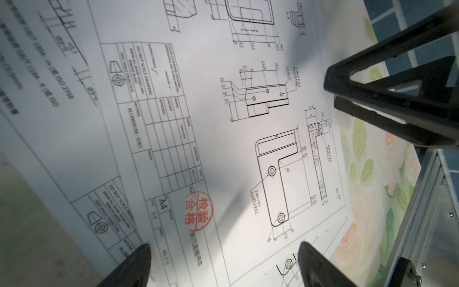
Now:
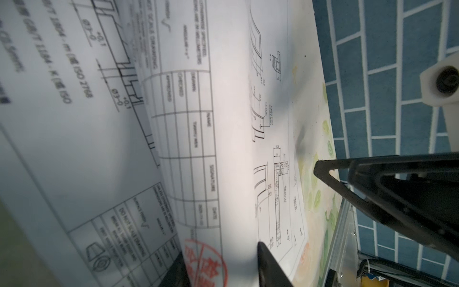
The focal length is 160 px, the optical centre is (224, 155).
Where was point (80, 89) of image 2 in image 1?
[64, 93]
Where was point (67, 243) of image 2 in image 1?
[72, 210]
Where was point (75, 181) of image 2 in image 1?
[71, 165]
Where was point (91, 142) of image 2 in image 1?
[78, 133]
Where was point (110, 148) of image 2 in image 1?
[94, 136]
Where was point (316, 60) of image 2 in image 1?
out of view
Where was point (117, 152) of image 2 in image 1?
[100, 139]
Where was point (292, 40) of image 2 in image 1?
out of view
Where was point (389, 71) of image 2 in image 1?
out of view
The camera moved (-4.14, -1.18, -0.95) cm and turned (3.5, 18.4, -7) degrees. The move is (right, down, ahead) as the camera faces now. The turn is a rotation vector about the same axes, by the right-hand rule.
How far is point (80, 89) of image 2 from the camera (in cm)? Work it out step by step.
Same point in image 1: (64, 93)
Lens distortion: small
With the camera's turn undone = (64, 93) rotated by (-3.5, -18.4, 7) degrees = (-68, 42)
Shift in x = -68 − 80 = -148 px
Pixels from centre = -68 − 224 = -292 px
Depth = (focal length × move right − pixels from centre × move ahead) ÷ shift = (160 × (-4.14) − (-292) × (-0.95)) ÷ (-148) = (-662.4 − 277.4) ÷ (-148) = -939.8 ÷ (-148) = 6.3 cm
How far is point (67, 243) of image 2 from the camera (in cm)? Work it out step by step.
Same point in image 1: (72, 210)
Lens distortion: small, but non-square pixels can throw off triangulation
Depth by eye ≈ 6.0 cm
